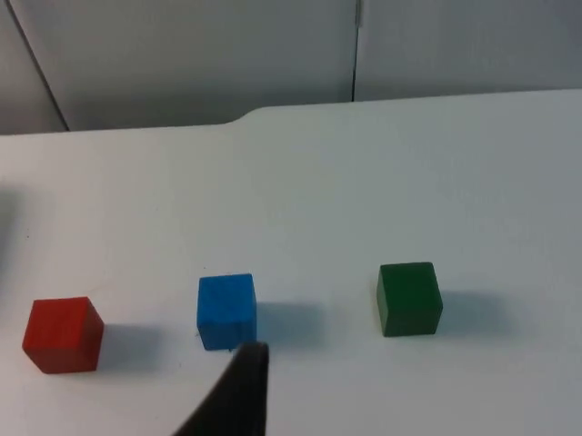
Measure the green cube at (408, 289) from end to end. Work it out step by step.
Physical size ≈ 6.7 cm
Opposite edges: (407, 263), (411, 335)
Apparent size = √((411 − 407)² + (335 − 263)²) = 72 px
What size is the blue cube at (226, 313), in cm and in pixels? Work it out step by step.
Physical size ≈ 7.0 cm
Opposite edges: (224, 276), (228, 350)
Apparent size = √((228 − 224)² + (350 − 276)²) = 74 px
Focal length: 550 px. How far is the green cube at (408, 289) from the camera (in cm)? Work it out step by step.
Depth = focal length × physical size / apparent size = 550 × 6.7 / 72 = 51.2 cm
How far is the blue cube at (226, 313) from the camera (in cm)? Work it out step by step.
Depth = focal length × physical size / apparent size = 550 × 7.0 / 74 = 52.0 cm
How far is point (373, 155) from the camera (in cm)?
67.2
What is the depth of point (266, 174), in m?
0.660
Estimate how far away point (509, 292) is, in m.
0.543
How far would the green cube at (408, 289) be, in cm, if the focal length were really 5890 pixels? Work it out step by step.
Depth = focal length × physical size / apparent size = 5890 × 6.7 / 72 = 548.1 cm
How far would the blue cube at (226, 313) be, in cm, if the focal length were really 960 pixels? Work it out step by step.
Depth = focal length × physical size / apparent size = 960 × 7.0 / 74 = 90.8 cm
